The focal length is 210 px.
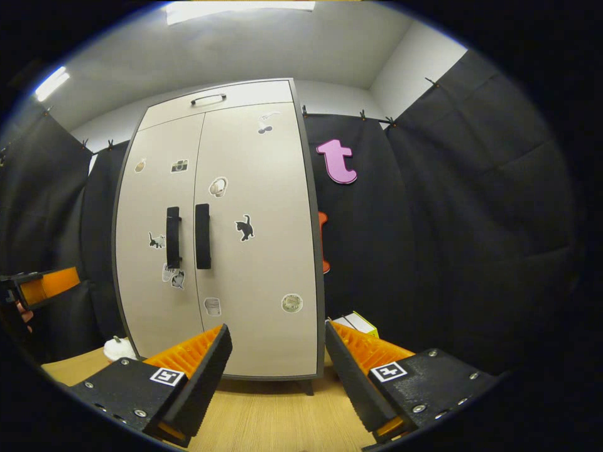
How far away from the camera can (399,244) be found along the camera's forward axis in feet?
2.973

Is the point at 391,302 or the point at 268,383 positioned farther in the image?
the point at 391,302

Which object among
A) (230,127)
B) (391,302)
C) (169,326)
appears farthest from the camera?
(391,302)

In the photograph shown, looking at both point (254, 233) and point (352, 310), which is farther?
point (352, 310)

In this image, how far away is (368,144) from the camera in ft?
3.407

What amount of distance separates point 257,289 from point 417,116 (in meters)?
1.201

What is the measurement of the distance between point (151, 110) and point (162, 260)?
1.961ft

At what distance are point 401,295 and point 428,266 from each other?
20.5 cm

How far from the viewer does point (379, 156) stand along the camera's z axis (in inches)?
39.74

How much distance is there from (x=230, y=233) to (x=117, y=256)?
0.344 m

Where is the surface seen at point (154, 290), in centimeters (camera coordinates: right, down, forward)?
(-34.4, 17.6, 36.2)

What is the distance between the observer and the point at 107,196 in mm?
670

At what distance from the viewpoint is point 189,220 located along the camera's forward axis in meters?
0.390

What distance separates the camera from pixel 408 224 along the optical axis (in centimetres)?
92.6

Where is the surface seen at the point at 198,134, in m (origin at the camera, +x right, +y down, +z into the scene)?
(-0.263, -0.282, 0.428)

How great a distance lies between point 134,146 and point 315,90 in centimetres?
194.5

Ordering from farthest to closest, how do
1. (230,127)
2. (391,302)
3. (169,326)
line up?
(391,302) > (230,127) > (169,326)

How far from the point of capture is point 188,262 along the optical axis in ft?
1.238

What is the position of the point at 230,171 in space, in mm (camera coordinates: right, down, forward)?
(-155, -142, 416)

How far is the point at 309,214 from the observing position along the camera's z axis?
418mm

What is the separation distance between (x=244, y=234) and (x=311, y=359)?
0.367m

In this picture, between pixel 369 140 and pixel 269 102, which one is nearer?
pixel 269 102

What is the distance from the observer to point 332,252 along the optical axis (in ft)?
3.016
